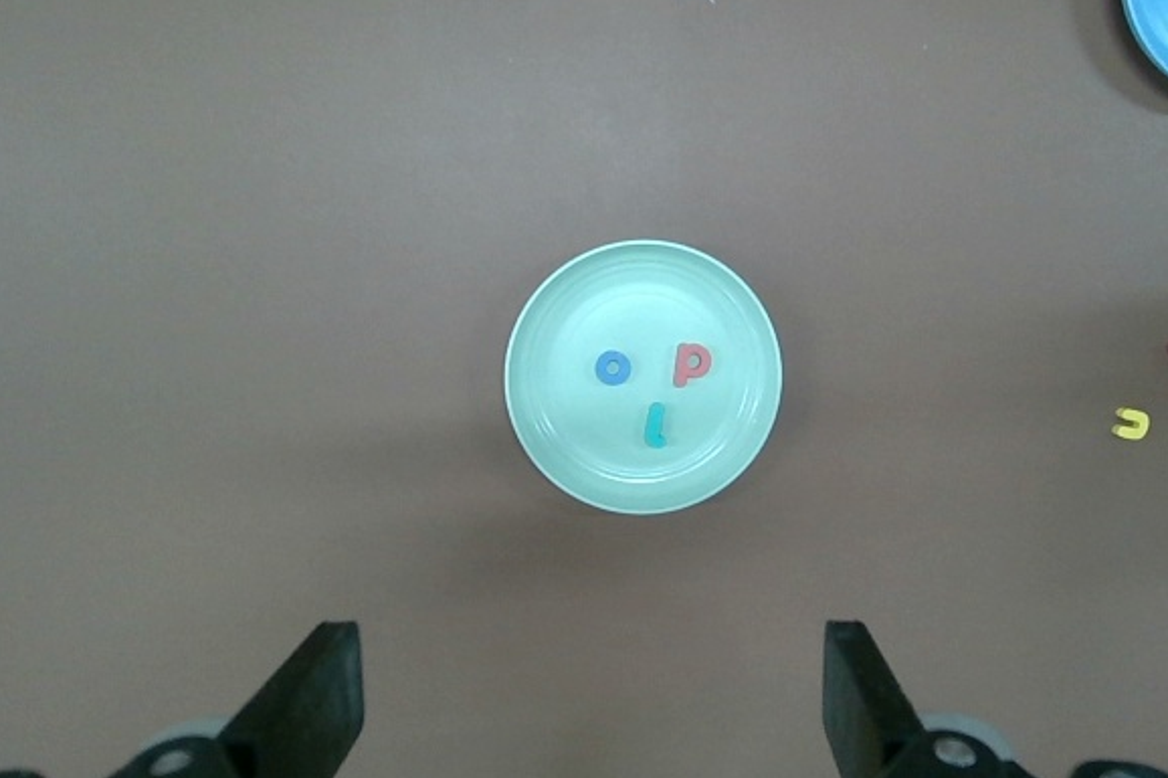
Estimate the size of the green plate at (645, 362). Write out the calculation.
True size ≈ 19.6 cm
Edges: (506, 376), (781, 376)
Size in the image = 781 - 506 = 275 px
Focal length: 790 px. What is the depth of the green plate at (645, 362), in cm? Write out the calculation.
Distance from the camera = focal length · true size / size in the image = 790 · 19.6 / 275 = 56.3 cm
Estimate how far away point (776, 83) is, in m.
0.568
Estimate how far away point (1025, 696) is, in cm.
63.9
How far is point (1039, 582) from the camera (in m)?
0.629
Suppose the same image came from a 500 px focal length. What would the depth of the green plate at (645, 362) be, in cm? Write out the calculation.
Distance from the camera = focal length · true size / size in the image = 500 · 19.6 / 275 = 35.6 cm
